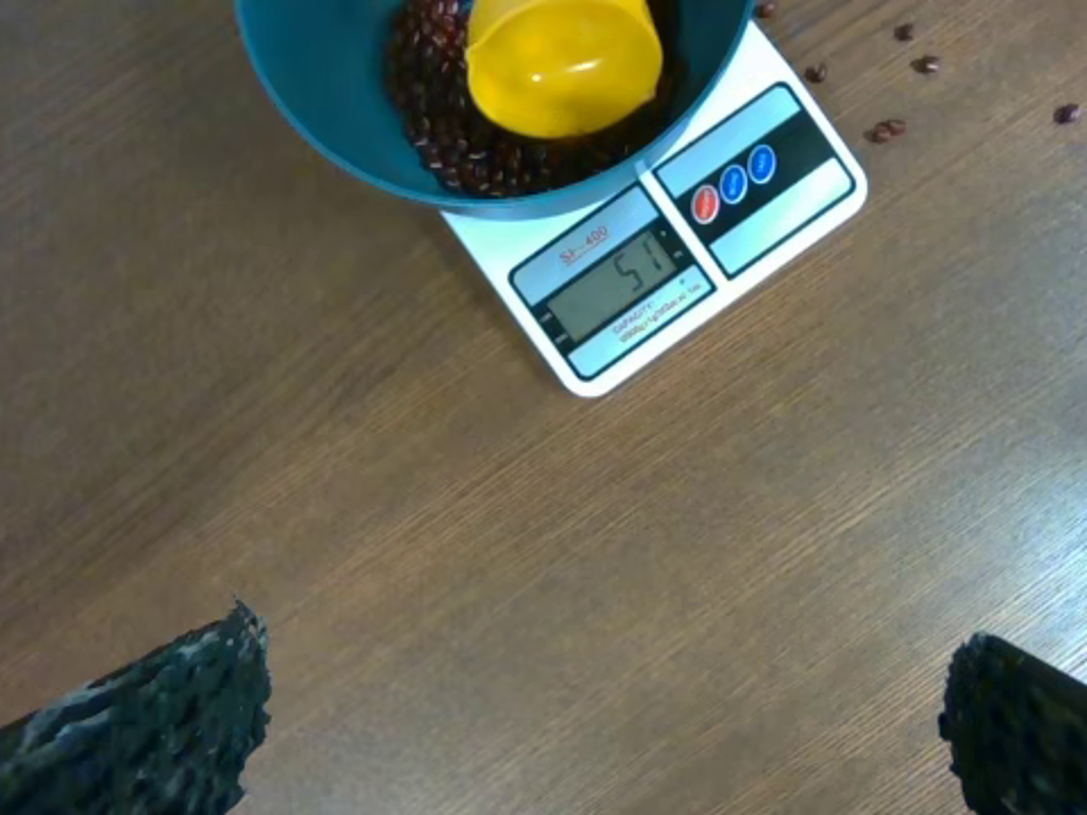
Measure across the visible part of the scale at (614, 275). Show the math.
True size ≈ 15.3 cm
Edges: (513, 312), (814, 102)
Size in the image = √((814 − 513)² + (312 − 102)²) = 367 px
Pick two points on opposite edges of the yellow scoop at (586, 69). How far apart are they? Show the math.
True size ≈ 6.4 cm
Edges: (469, 69), (660, 69)
Size in the image = 660 − 469 = 191 px
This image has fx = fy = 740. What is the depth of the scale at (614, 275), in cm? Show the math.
Depth = focal length × true size / size in the image = 740 × 15.3 / 367 = 30.9 cm
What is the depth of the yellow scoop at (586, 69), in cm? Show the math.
Depth = focal length × true size / size in the image = 740 × 6.4 / 191 = 24.8 cm
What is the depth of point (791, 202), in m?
0.30
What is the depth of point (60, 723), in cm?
6.5
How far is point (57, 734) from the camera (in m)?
0.06
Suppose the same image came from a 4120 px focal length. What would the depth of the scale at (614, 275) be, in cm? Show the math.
Depth = focal length × true size / size in the image = 4120 × 15.3 / 367 = 171.8 cm
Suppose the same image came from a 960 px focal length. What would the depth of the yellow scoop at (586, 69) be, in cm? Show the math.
Depth = focal length × true size / size in the image = 960 × 6.4 / 191 = 32.2 cm
